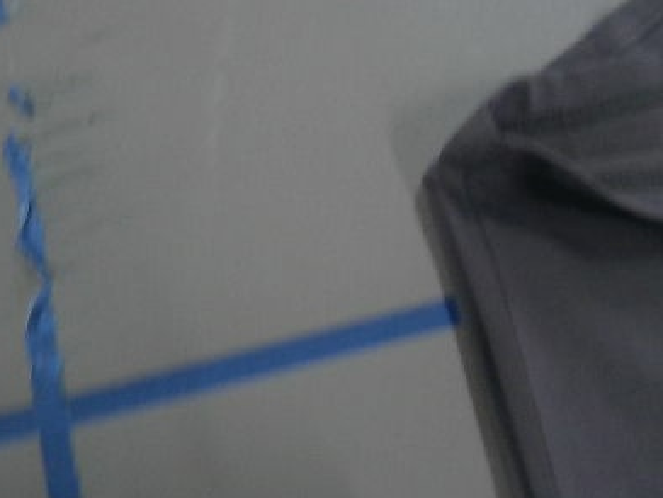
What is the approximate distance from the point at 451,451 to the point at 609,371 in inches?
2.21

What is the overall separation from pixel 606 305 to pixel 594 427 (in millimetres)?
39

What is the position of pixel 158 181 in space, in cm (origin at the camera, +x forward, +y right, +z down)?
(27.2, -5.8, -2.3)

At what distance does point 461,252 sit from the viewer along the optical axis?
258 mm

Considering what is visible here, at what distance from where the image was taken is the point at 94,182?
273 mm

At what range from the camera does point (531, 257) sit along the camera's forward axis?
0.839 feet

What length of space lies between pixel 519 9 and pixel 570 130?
5.1 centimetres

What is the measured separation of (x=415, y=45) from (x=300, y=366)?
0.400ft

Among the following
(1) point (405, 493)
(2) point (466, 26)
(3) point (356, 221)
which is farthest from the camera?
(2) point (466, 26)

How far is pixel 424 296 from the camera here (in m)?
0.26

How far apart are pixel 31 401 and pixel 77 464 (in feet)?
0.08

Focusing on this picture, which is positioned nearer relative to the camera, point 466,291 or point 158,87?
point 466,291

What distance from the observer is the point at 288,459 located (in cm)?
24.1

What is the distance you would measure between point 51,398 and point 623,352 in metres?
0.18

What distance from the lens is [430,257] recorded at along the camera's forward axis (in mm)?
259

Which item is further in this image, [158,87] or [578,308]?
[158,87]

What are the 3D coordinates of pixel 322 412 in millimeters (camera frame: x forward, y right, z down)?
(245, -3, 50)

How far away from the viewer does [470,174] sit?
267 millimetres

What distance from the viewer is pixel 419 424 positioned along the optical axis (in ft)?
0.80

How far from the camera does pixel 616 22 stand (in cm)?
28.1

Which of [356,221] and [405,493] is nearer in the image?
[405,493]

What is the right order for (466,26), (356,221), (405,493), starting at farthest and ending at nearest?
1. (466,26)
2. (356,221)
3. (405,493)

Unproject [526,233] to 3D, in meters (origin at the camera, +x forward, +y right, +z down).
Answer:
(0.258, 0.065, -0.005)
